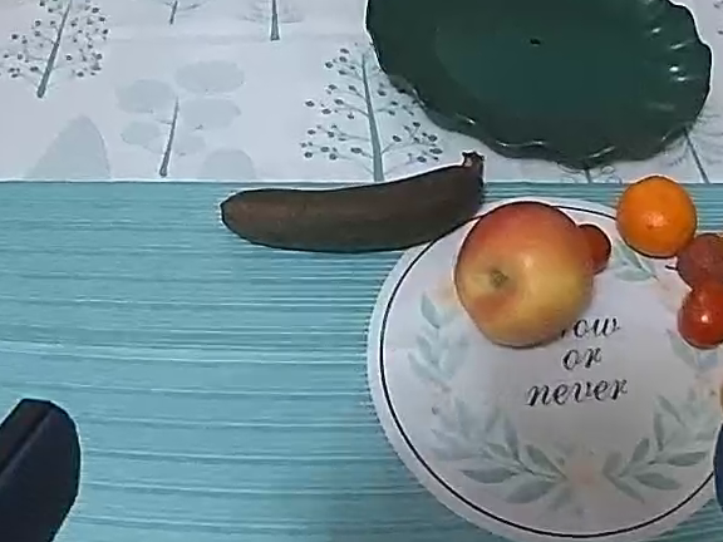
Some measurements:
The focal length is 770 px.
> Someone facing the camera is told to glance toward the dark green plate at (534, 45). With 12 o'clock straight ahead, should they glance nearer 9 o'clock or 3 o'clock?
9 o'clock
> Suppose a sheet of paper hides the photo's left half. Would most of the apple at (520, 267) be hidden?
No
